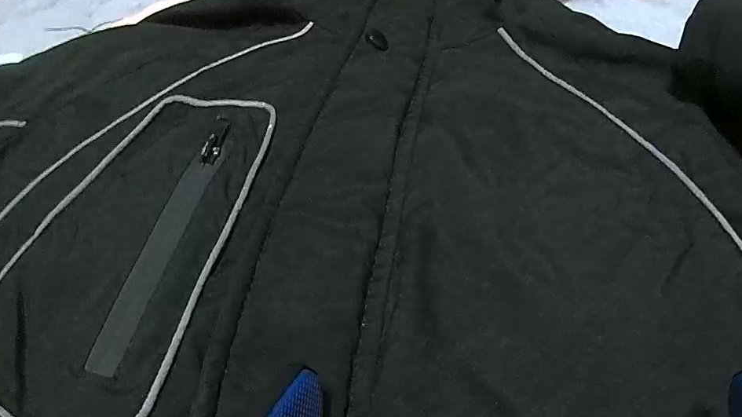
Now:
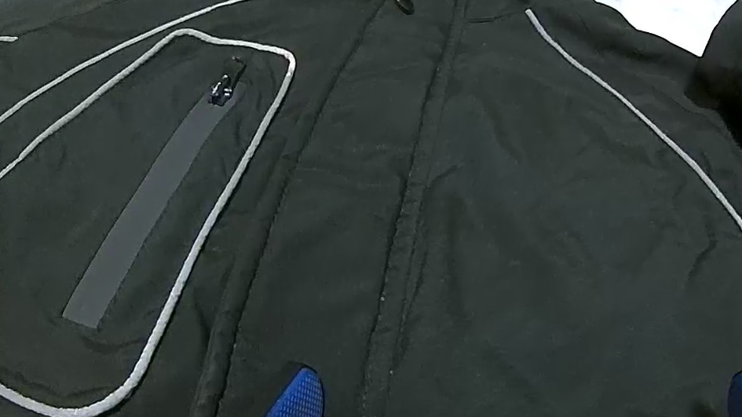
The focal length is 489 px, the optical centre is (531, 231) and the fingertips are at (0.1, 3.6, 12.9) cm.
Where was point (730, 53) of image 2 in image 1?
[703, 44]
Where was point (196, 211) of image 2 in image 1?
[193, 264]
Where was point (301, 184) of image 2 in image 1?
[282, 228]
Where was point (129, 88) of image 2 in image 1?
[128, 158]
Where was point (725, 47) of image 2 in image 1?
[698, 39]
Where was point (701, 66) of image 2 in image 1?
[677, 61]
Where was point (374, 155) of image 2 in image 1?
[350, 194]
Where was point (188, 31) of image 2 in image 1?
[177, 98]
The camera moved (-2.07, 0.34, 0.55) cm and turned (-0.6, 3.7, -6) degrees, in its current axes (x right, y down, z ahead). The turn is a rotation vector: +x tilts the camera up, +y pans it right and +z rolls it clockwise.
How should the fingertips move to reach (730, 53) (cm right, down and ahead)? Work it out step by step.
Same point in image 1: (703, 44)
Lens distortion: too large to triangulate
Estimated depth ≈ 24.1 cm
Right of the camera ≈ 11.0 cm
Down from the camera ≈ -9.9 cm
From the fingertips = (right, down, depth) − fingertips = (11.0, -9.9, 24.1) − (0.1, 3.6, 12.9) = (10.9, -13.5, 11.2) cm
Would the fingertips close on that exact spot? no
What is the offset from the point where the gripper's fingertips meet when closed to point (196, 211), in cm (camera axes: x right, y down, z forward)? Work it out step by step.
Same point in image 1: (193, 264)
Lens distortion: too large to triangulate
Estimated depth ≈ 12.1 cm
Right of the camera ≈ -10.0 cm
Down from the camera ≈ -0.6 cm
From the fingertips = (right, down, depth) − fingertips = (-10.0, -0.6, 12.1) − (0.1, 3.6, 12.9) = (-10.1, -4.2, -0.8) cm
Would the fingertips close on that exact spot? no
